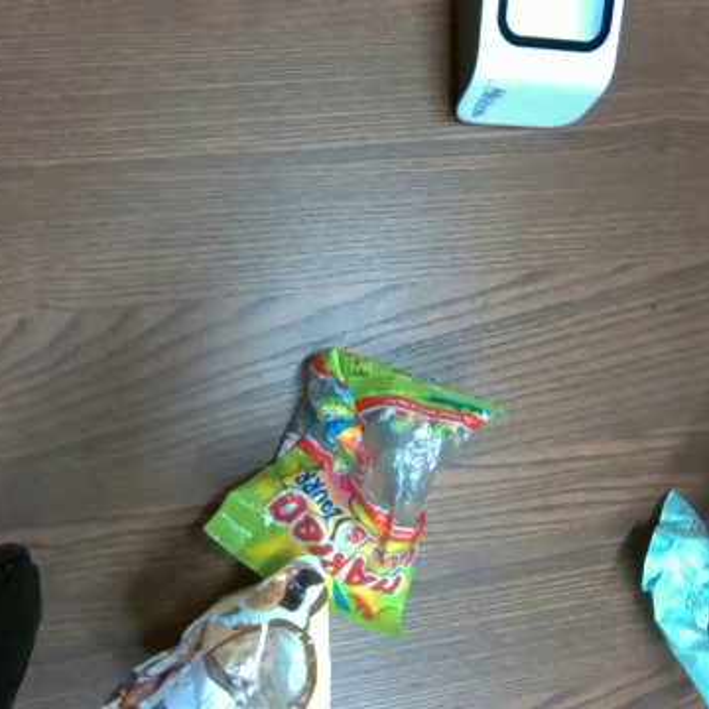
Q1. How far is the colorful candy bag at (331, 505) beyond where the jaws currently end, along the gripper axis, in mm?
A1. 222 millimeters

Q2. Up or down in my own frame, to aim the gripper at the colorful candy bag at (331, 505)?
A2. down

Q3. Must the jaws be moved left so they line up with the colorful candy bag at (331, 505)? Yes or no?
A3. yes

